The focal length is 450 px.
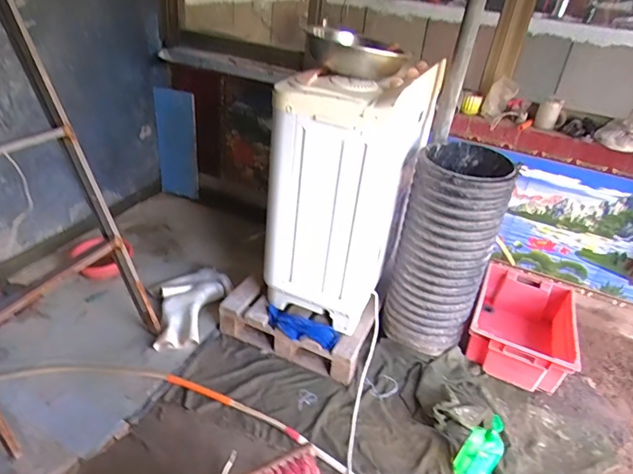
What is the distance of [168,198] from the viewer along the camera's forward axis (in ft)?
8.574

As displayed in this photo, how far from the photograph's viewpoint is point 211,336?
5.748ft

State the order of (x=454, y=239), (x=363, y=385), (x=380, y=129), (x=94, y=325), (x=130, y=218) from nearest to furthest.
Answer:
(x=380, y=129)
(x=454, y=239)
(x=363, y=385)
(x=94, y=325)
(x=130, y=218)

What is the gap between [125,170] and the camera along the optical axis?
2350 mm

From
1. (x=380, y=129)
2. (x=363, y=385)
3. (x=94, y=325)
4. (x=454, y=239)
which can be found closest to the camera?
(x=380, y=129)

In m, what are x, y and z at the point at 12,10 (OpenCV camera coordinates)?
(-0.851, -0.635, 1.260)

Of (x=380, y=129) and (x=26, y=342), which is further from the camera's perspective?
(x=26, y=342)

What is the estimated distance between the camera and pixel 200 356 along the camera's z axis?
1688mm

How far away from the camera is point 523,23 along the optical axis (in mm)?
2038

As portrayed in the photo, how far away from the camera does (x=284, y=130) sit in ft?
4.520

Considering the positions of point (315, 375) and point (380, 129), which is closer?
point (380, 129)

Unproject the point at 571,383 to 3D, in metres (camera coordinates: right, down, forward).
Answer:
(0.939, 0.542, 1.661)

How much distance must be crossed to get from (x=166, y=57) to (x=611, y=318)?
2.369 meters

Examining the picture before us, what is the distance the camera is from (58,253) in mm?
2126

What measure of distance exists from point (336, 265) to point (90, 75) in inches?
56.68

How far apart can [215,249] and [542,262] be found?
4.829 ft

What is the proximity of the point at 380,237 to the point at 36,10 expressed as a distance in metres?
1.589

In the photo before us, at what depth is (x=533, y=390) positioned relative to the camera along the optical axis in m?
1.592

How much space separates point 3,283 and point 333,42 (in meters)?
1.638

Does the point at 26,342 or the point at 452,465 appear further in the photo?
the point at 26,342

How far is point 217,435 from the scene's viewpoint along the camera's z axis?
142.1 cm

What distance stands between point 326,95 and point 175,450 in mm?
1135

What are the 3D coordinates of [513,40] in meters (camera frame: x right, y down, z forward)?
(0.828, -0.826, 1.893)
